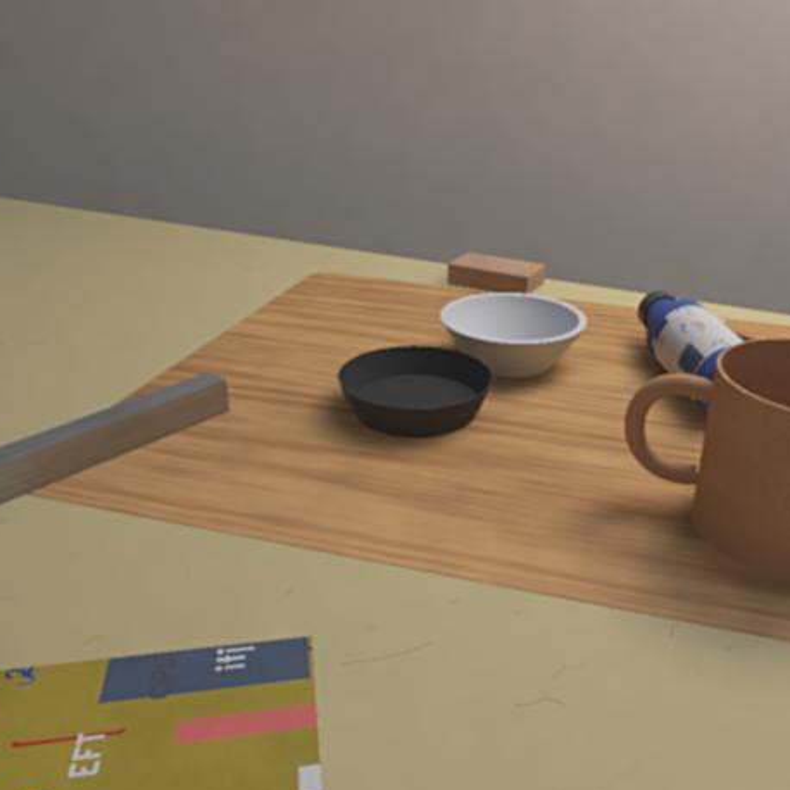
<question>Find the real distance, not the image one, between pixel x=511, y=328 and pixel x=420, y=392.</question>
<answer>11.4 cm</answer>
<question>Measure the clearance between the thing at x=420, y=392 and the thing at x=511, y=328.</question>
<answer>0.8 cm</answer>
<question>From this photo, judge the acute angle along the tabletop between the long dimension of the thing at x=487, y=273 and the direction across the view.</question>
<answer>30°</answer>
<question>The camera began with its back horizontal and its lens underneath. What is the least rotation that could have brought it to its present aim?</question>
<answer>65°</answer>
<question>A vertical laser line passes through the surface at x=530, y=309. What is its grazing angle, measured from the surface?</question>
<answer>31°</answer>
